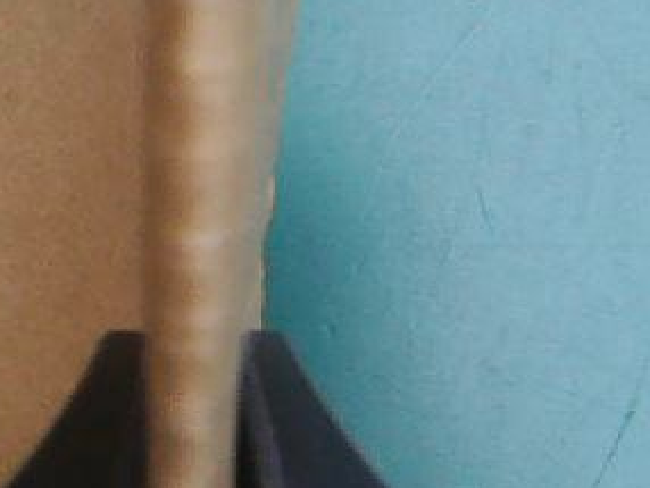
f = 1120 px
Out of point [128, 407] and point [435, 291], closest to the camera is point [128, 407].
Point [585, 41] lies at a distance from point [548, 432] of about 4 in.
The range from the camera to point [255, 380] is 4 in.
